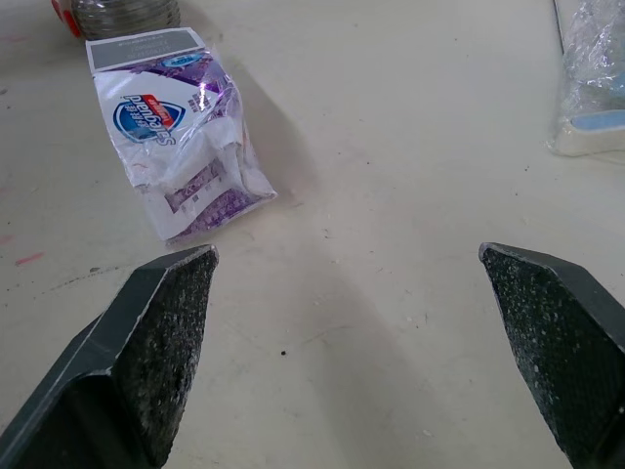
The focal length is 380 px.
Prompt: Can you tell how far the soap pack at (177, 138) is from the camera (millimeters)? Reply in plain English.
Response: Measured from the camera, the soap pack at (177, 138) is 162 millimeters away.

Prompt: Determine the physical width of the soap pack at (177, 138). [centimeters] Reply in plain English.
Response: The width of the soap pack at (177, 138) is 5.6 centimeters.

